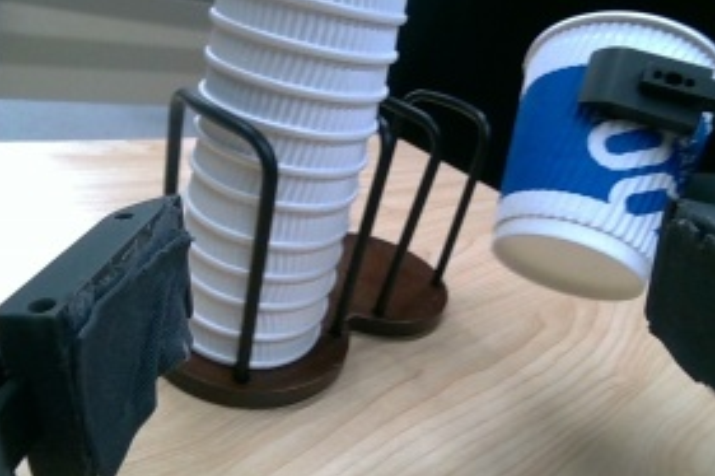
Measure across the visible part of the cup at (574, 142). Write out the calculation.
Real size ≈ 6.1 cm
Edge pixels: (515, 123), (682, 177)
Size in pixels = √((682 - 515)² + (177 - 123)²) = 176 px
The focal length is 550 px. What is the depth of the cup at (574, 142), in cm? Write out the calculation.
Distance from the camera = focal length × real size / size in pixels = 550 × 6.1 / 176 = 19.1 cm
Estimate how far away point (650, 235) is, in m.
0.183
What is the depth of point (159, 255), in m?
0.087
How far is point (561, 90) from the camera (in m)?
0.202
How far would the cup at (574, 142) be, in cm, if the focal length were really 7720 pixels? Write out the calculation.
Distance from the camera = focal length × real size / size in pixels = 7720 × 6.1 / 176 = 267.6 cm
